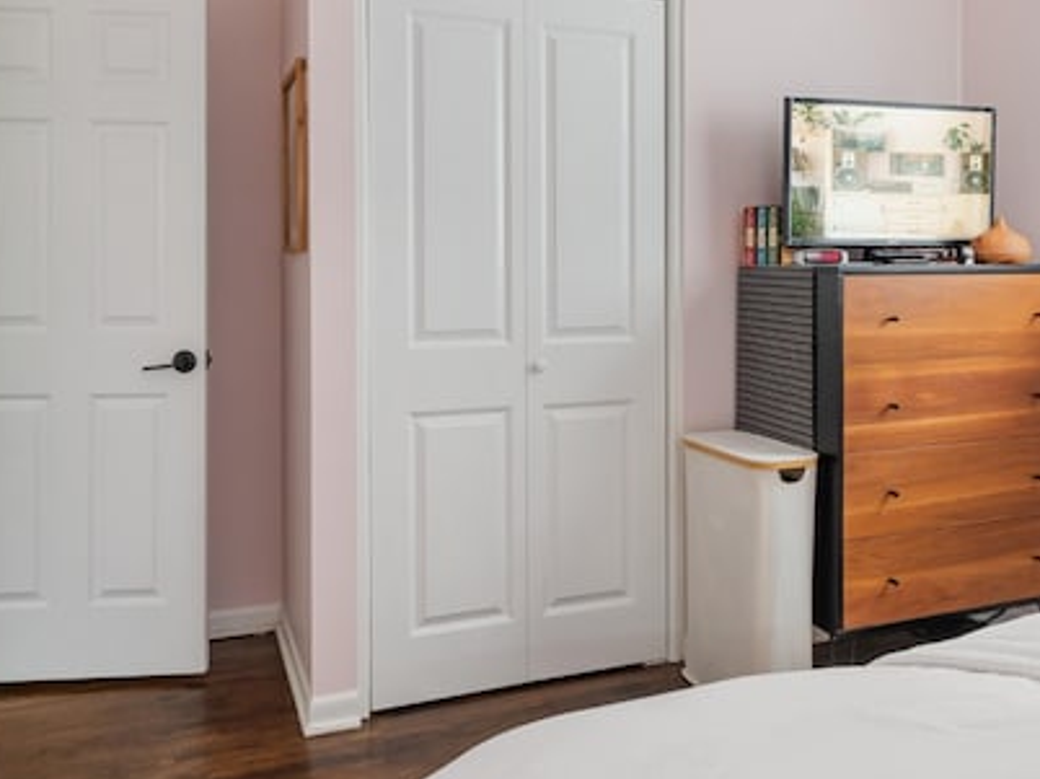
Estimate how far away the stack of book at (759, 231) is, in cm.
299.8
